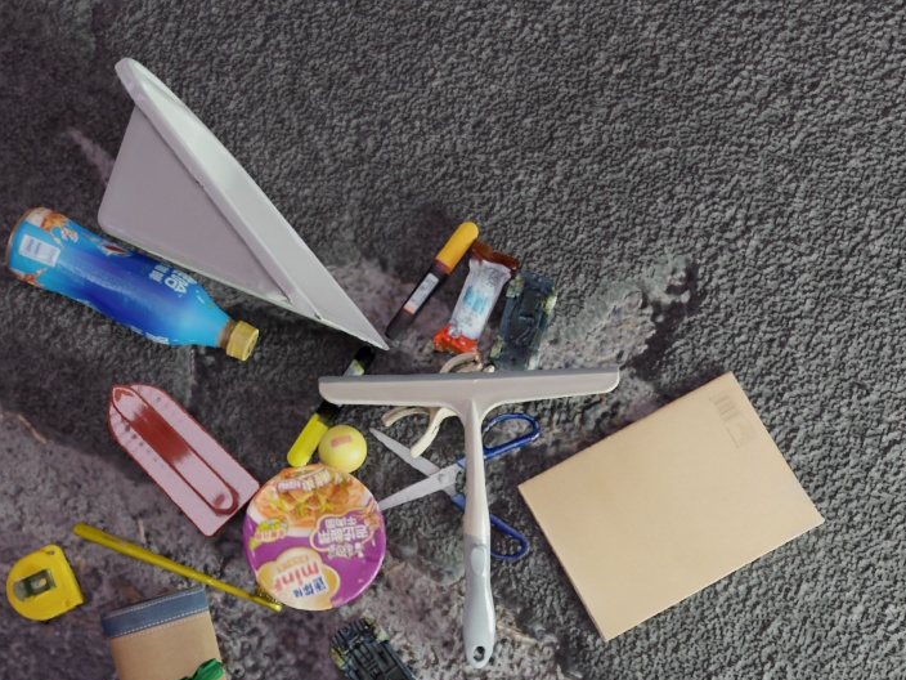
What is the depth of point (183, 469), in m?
0.945
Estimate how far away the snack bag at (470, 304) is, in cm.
101.3
